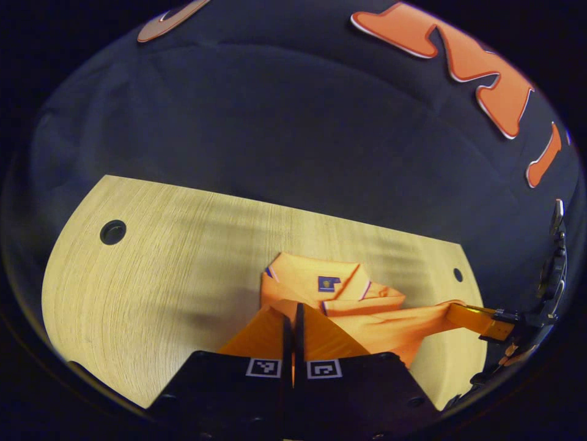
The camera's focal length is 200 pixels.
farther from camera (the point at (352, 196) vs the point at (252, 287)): the point at (352, 196)
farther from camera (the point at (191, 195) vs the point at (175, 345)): the point at (191, 195)
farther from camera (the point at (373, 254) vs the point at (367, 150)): the point at (373, 254)
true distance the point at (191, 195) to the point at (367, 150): 34.1cm
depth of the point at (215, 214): 34.6cm
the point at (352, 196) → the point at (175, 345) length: 40.6cm
